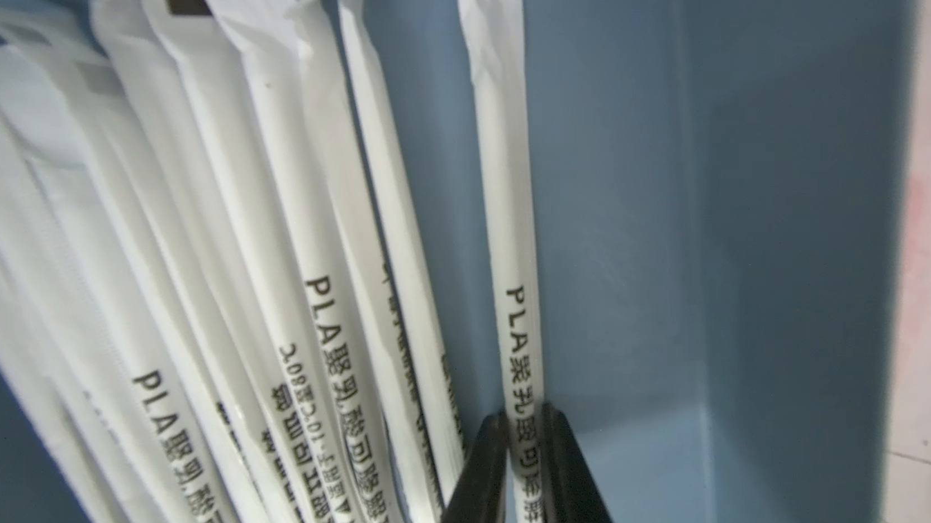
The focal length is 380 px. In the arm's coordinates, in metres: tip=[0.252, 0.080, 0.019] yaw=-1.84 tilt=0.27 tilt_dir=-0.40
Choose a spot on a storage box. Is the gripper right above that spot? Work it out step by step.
Storage box: at (743, 241)
Going straight down, the gripper lands at: (521, 437)
Offset right in the image ≈ 0.046 m
Offset up in the image ≈ 0.049 m
Image right, in the arm's axes = (cos(yaw), sin(yaw)) = (cos(-1.84), sin(-1.84)) = (-0.266, -0.964)
Image up, in the arm's axes = (-sin(yaw), cos(yaw)) = (0.964, -0.266)
Move = offset right * image right + offset up * image up = 0.046 * (-0.266, -0.964) + 0.049 * (0.964, -0.266) = (0.035, -0.057) m
New position = tip + move = (0.252, 0.080) + (0.035, -0.057) = (0.287, 0.023) m
Distance to move = sqrt(0.035^2 + (-0.057)^2) = 0.067 m
Lined up (within 0.02 m)? 0.067 >= 0.02, so no
